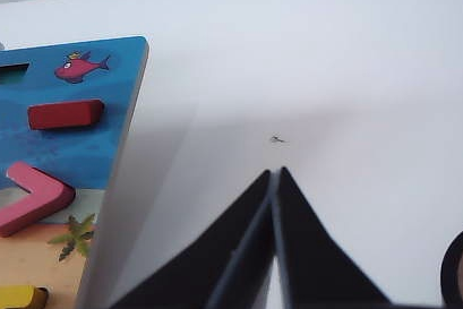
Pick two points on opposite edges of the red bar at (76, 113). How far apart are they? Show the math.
True size: about 3.4 cm
Opposite edges: (29, 119), (102, 111)
Size in the image = sqrt((102 - 29)^2 + (119 - 111)^2) = 73 px
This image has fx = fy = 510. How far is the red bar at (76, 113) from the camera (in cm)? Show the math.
Depth = focal length * true size / size in the image = 510 * 3.4 / 73 = 23.8 cm
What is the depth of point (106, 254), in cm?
24.3
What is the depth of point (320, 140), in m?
0.28
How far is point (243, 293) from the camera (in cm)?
10.1
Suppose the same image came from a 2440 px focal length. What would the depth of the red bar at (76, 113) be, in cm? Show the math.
Depth = focal length * true size / size in the image = 2440 * 3.4 / 73 = 113.6 cm
